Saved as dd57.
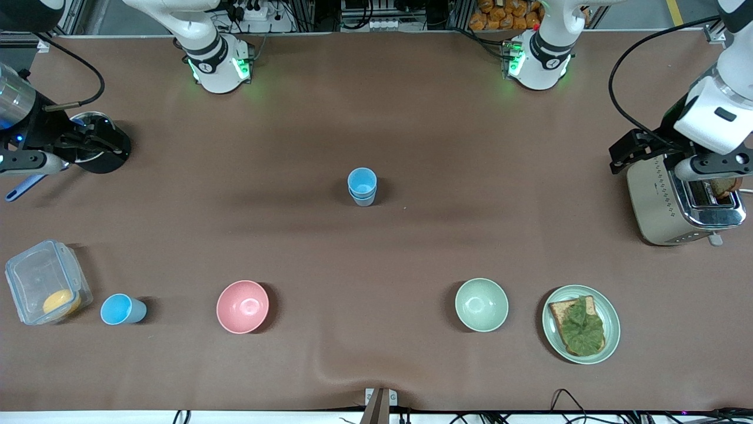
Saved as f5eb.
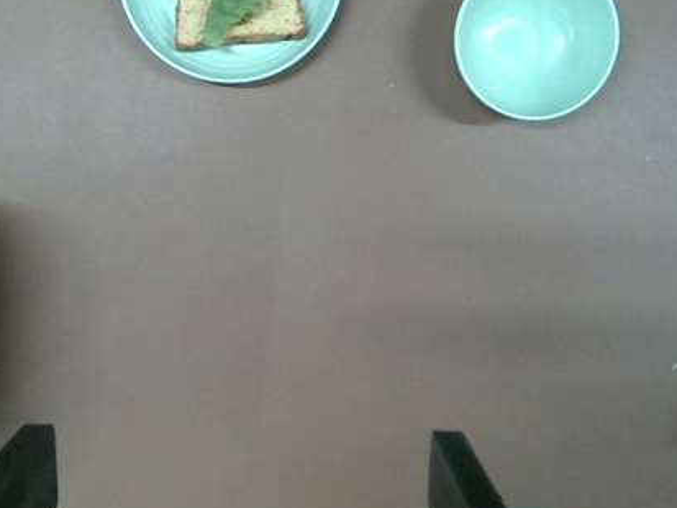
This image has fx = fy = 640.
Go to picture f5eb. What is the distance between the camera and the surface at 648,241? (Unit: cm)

61.3 cm

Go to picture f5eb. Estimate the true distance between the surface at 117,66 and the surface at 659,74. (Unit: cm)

49.3 cm

